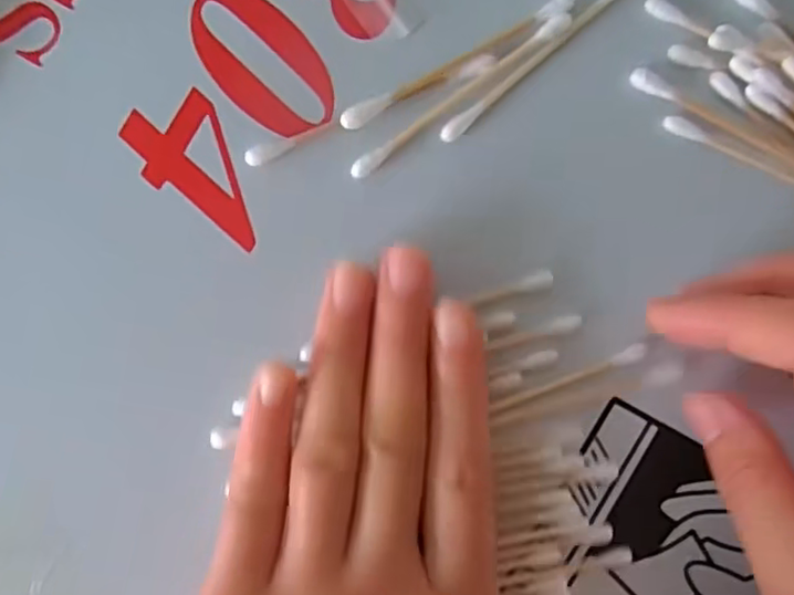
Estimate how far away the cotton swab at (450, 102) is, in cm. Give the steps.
Edge pixels: (353, 178), (570, 11)
Physical size ~ 7.3 cm
Size in pixels = sqrt((570 - 353)**2 + (178 - 11)**2) = 274 px
Focal length ~ 710 px
Distance from the camera = focal length * physical size / size in pixels = 710 * 7.3 / 274 = 18.9 cm
